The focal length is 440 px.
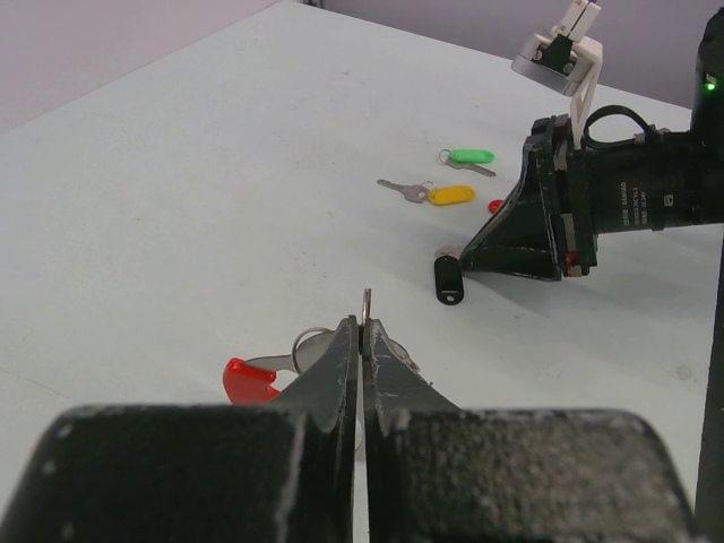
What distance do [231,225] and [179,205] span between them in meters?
0.06

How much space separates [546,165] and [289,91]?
393 mm

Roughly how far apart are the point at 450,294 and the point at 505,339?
5.4 centimetres

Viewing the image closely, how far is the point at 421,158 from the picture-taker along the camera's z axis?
0.47 meters

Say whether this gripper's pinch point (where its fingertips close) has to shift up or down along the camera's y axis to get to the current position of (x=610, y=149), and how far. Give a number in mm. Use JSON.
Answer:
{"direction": "up", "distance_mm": 91}

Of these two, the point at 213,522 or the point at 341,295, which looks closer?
the point at 213,522

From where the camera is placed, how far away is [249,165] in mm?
458

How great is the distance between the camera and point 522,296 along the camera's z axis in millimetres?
358

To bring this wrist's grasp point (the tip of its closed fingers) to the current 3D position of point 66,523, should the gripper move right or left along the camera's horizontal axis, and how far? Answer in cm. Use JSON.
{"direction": "left", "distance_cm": 1.8}

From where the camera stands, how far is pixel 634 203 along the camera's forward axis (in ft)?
0.86

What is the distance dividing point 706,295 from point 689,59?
400 millimetres

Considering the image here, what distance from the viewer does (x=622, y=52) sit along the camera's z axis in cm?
61.4

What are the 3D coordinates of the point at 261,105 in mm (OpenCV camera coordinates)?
(-126, -205, 535)

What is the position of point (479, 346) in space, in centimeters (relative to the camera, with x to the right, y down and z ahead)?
(8.4, 5.3, 32.6)

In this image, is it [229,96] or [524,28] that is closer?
[229,96]

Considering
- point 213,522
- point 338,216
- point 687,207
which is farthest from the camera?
point 338,216

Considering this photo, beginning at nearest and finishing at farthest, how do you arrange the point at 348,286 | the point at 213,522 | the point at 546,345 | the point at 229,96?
the point at 213,522 → the point at 546,345 → the point at 348,286 → the point at 229,96

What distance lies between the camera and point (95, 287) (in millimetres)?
351

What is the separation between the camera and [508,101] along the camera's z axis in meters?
0.56

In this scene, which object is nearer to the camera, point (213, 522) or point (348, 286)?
point (213, 522)

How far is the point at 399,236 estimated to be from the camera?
1.302ft

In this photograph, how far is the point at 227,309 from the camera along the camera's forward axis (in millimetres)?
341

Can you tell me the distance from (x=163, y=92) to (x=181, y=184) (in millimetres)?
193

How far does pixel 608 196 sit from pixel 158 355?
31.6cm

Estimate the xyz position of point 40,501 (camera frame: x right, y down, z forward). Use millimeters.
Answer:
(-23, 16, 30)

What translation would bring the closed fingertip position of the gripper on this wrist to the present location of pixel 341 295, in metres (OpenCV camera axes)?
(-0.018, -0.001, 0.204)

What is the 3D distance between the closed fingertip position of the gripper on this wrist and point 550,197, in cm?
18.8
